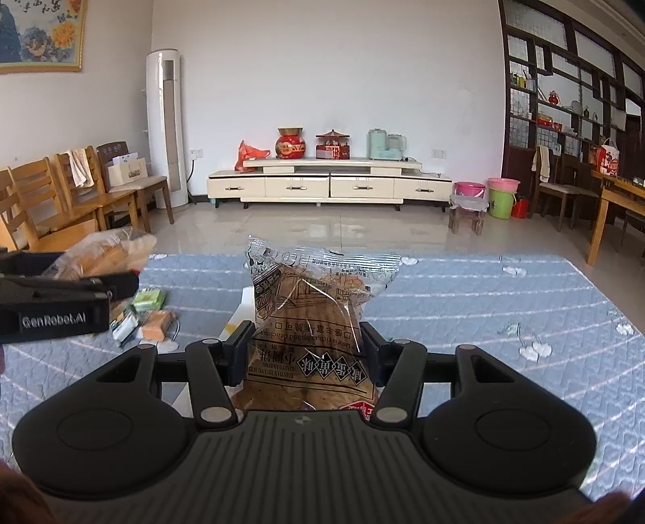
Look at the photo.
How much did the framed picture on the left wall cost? Can't tell from the photo.
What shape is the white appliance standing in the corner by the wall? It is a tall, upright column.
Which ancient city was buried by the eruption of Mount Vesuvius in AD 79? Pompeii
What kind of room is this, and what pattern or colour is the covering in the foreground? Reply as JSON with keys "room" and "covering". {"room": "living room", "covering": "light blue quilted fabric with white lines"}
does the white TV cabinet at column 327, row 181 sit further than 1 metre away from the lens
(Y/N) Y
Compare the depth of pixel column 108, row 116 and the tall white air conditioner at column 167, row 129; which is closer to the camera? pixel column 108, row 116
